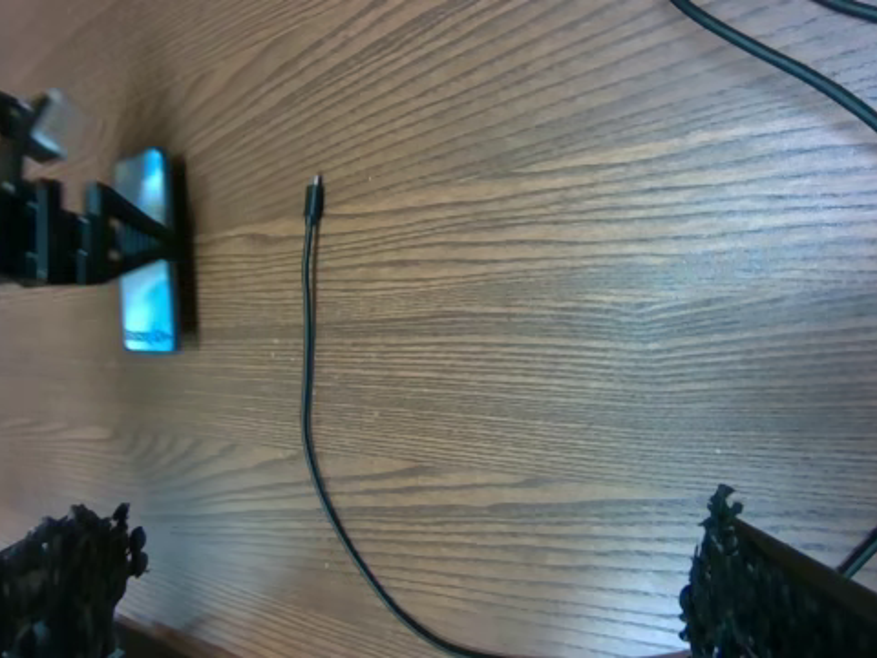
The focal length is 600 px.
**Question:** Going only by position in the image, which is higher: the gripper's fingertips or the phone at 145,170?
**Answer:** the phone at 145,170

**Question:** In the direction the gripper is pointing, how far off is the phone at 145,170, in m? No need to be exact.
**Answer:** 0.39m

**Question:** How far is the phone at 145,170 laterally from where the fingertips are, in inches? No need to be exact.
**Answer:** left 8in

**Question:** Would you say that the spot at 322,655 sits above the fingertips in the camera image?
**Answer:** no

